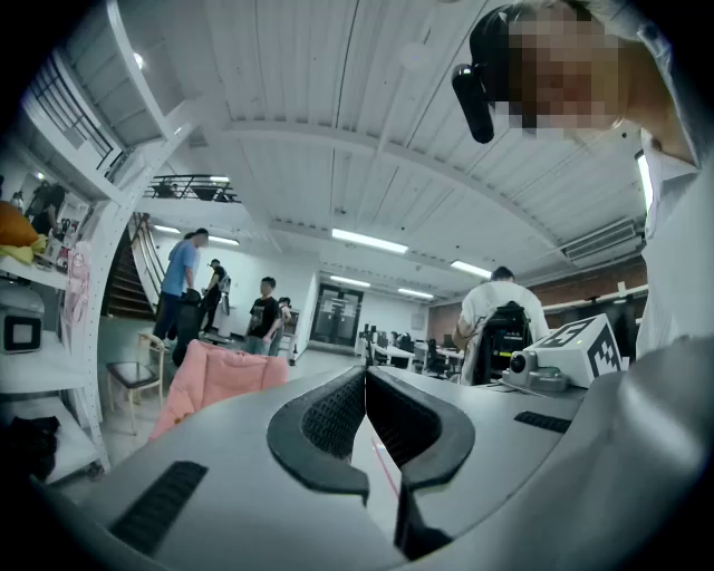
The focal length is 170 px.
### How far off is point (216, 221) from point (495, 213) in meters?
5.58m.

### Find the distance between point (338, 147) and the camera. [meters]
1.29m.

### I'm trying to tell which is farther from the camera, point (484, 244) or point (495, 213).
Point (484, 244).

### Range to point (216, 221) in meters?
3.29m.

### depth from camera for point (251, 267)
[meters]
3.84m.

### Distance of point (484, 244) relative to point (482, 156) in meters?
1.75m.

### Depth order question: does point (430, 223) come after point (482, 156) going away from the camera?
Yep.

